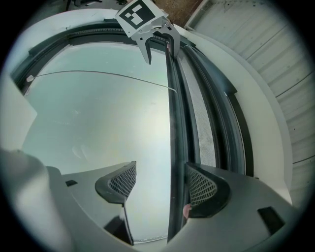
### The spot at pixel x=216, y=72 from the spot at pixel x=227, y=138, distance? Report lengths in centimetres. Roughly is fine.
It comes to 64 centimetres.

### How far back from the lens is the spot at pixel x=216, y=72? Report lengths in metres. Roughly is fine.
Depth: 0.43 metres.

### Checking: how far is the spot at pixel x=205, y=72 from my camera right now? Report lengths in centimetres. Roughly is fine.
I'd say 18 centimetres.

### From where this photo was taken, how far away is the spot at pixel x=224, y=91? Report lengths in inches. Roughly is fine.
22 inches from the camera.

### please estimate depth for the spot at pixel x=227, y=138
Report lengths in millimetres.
Approximately 116 millimetres.

